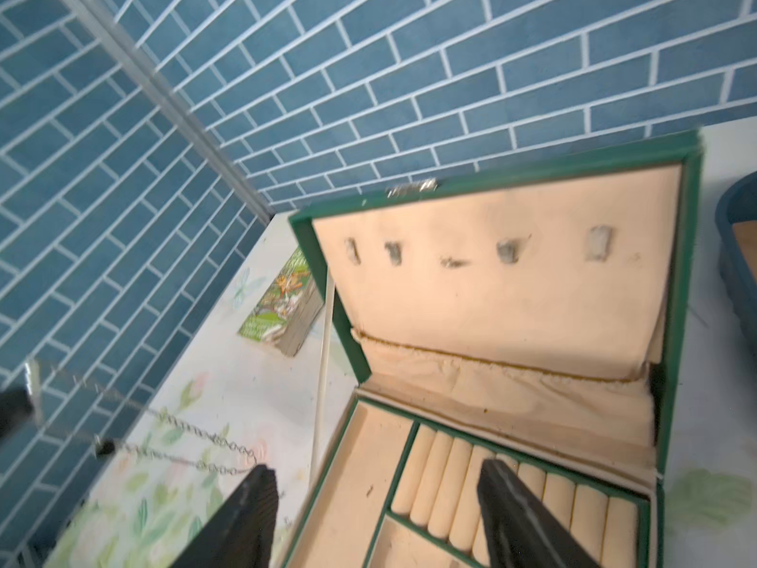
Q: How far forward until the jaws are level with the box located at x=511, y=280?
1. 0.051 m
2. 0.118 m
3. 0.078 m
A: 2
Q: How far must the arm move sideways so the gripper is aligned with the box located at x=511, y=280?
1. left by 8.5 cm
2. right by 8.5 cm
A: 2
